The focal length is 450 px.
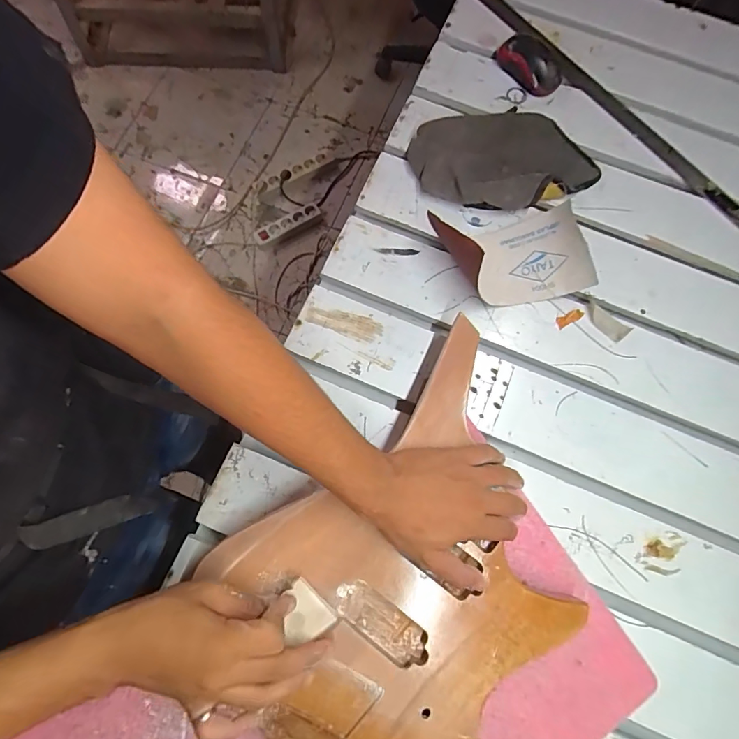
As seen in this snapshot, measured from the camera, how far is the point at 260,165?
5.010 ft

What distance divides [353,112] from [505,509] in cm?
154.9

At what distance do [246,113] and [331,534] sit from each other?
5.370 feet

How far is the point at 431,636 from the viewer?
0.389 metres

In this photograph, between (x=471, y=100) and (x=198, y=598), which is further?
(x=471, y=100)

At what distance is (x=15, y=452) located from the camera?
0.927 feet

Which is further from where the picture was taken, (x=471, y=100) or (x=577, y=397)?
(x=471, y=100)

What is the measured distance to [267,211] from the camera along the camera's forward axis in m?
1.476

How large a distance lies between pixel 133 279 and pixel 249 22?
65.47 inches

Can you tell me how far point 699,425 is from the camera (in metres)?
0.488

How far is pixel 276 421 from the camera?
1.010 feet

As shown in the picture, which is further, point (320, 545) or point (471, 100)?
point (471, 100)

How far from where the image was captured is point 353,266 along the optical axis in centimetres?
54.7

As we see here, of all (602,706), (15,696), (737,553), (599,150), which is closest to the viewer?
(15,696)

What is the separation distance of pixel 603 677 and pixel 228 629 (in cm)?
35.4

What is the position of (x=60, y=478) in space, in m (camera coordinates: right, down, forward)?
(-0.252, 0.089, 0.368)

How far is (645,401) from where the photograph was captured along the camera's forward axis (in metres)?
0.500

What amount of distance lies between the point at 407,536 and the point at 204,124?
1657mm

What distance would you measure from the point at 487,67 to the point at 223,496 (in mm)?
661

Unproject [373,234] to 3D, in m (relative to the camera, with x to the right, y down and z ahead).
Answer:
(0.005, -0.168, 0.558)

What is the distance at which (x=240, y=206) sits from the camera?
4.867 ft

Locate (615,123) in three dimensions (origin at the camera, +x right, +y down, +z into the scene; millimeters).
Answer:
(335, -334, 602)

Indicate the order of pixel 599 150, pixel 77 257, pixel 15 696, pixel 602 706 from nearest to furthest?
pixel 77 257 < pixel 15 696 < pixel 602 706 < pixel 599 150
